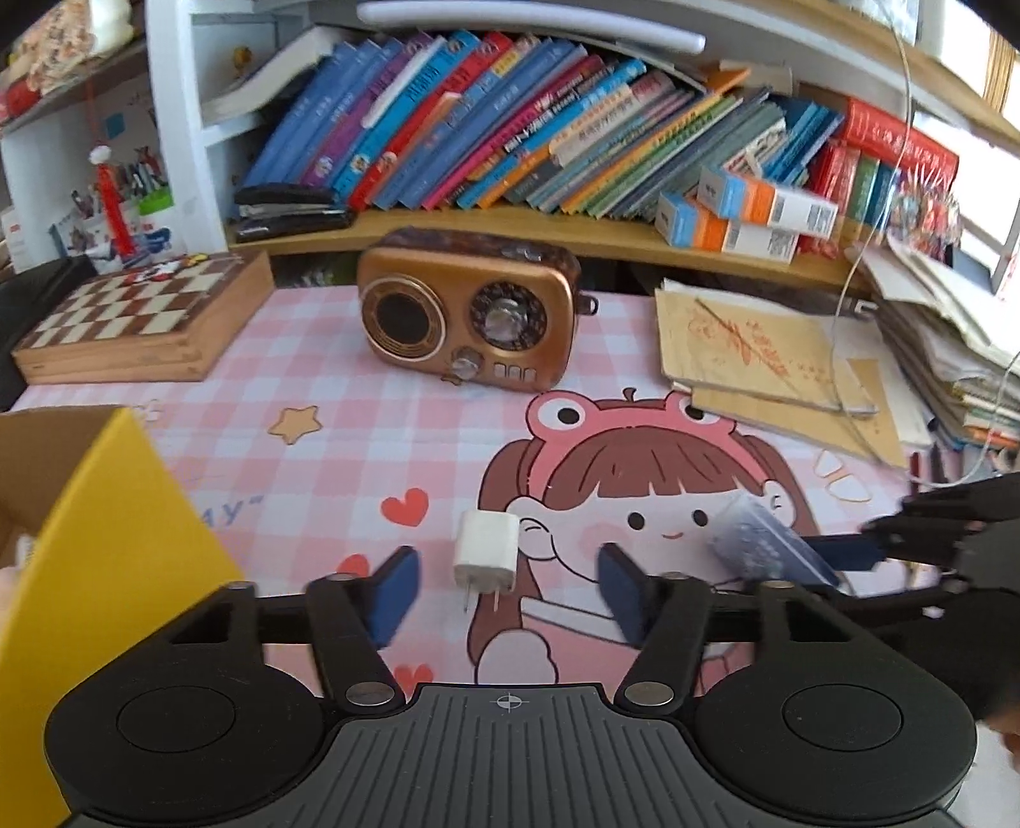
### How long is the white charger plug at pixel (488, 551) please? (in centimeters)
3.7 cm.

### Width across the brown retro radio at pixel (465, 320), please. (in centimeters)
9.2 cm.

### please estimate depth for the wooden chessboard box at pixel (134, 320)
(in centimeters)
29.0 cm.

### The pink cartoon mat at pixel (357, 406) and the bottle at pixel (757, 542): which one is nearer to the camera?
The bottle.

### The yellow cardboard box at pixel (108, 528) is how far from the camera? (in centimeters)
10.5 cm.

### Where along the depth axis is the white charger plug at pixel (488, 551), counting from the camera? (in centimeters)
19.6 cm.

